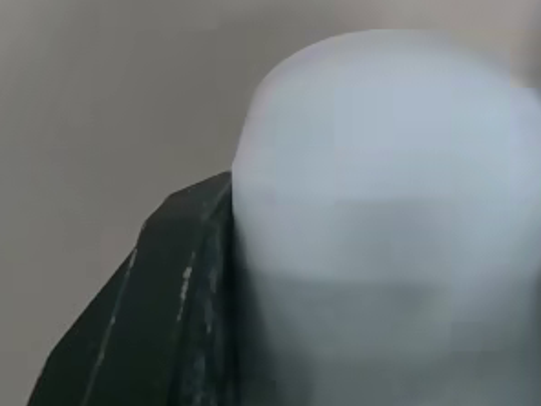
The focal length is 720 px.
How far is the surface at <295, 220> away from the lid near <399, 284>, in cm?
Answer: 1.3 centimeters.
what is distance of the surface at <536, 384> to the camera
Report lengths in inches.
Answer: 3.1 inches.
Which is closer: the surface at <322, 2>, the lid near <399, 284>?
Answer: The lid near <399, 284>.
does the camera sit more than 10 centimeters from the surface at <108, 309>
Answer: Nope.
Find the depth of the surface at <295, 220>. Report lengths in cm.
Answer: 7.6 centimeters.
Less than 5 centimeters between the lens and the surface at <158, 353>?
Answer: Nope.
